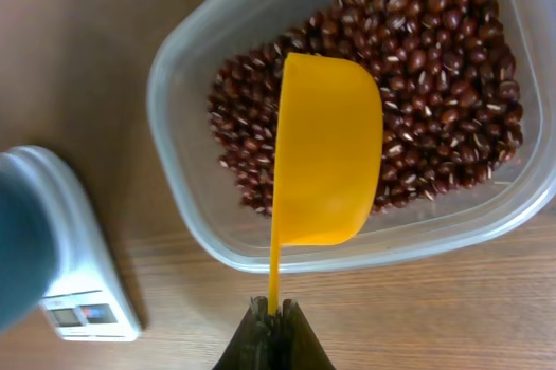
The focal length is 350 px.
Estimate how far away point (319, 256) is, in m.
0.141
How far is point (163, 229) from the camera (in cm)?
29.8
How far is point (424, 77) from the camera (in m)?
0.134
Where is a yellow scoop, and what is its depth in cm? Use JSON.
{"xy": [328, 143], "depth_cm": 9.9}
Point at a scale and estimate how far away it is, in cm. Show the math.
Pixel: (88, 311)
Edges: (20, 147), (100, 340)
Size in pixels = sqrt((100 - 20)^2 + (340 - 147)^2) = 209 px
Real size ≈ 21.7 cm
Distance from the camera = focal length * real size / size in pixels = 350 * 21.7 / 209 = 36.3 cm
